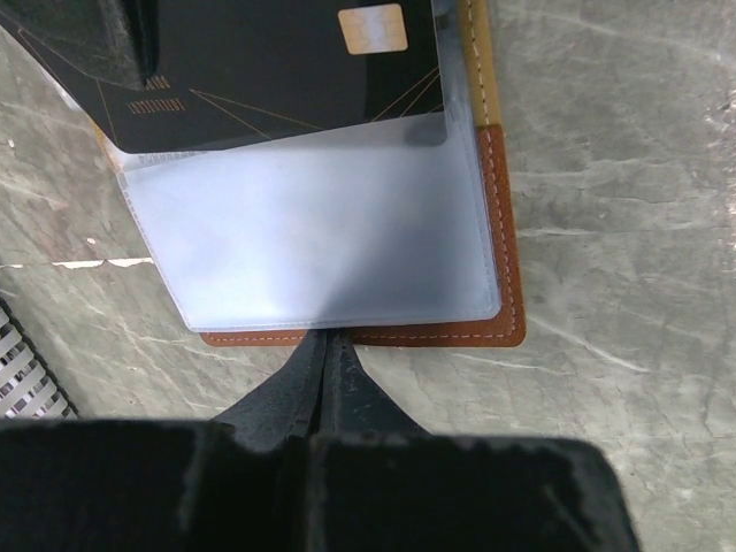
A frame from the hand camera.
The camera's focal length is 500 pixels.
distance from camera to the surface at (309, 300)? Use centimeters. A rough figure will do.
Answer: It's roughly 13 centimeters from the lens.
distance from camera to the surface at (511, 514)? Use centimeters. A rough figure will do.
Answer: It's roughly 3 centimeters from the lens.
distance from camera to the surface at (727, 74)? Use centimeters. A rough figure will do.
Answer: It's roughly 9 centimeters from the lens.
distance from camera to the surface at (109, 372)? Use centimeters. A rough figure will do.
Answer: It's roughly 20 centimeters from the lens.
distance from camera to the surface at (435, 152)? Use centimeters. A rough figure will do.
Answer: It's roughly 11 centimeters from the lens.
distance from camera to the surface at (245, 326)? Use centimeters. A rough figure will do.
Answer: It's roughly 15 centimeters from the lens.
